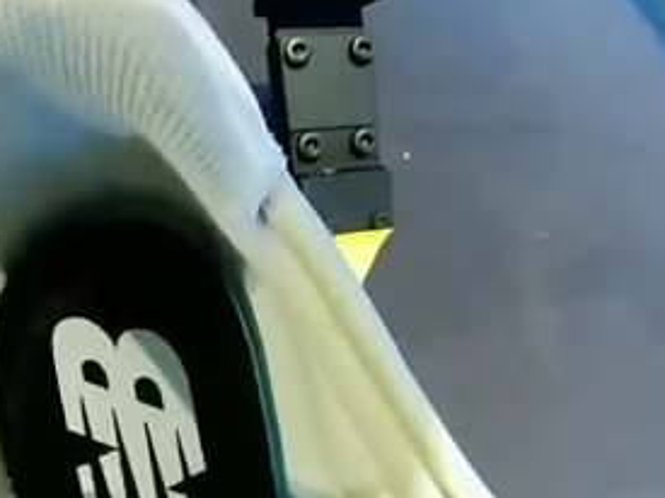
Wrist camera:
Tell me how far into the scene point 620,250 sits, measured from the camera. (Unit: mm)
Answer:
201 mm
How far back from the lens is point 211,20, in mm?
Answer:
180 mm
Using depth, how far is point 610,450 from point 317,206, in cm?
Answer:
15.9 cm
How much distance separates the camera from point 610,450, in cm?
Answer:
17.2 cm
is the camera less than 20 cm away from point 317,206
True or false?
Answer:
true
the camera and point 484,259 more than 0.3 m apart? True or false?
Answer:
false
